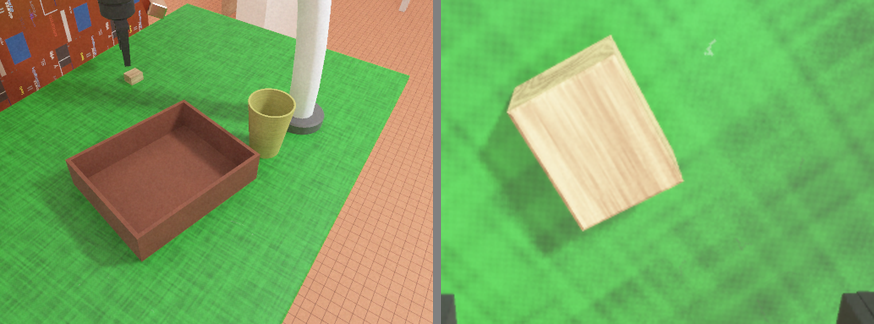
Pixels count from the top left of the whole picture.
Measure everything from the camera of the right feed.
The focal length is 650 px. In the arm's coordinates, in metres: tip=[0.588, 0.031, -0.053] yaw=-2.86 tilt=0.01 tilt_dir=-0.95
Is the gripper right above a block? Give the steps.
Block: at (595, 135)
Where the gripper would land: (628, 200)
Error right in the image ≈ -0.007 m
Error up in the image ≈ 0.015 m
Image right, in the arm's axes = (cos(yaw), sin(yaw)) = (cos(-2.86), sin(-2.86)) = (-0.961, -0.278)
Image up, in the arm's axes = (-sin(yaw), cos(yaw)) = (0.278, -0.961)
Move = error right × image right + error up × image up = -0.007 × (-0.961, -0.278) + 0.015 × (0.278, -0.961) = (0.011, -0.012) m
Target = tip + move = (0.588, 0.031) + (0.011, -0.012) = (0.599, 0.019) m
Length of the move = √(0.011² + (-0.012)²) = 0.016 m
Lined up (within 0.02 m)? 0.016 < 0.02, so yes
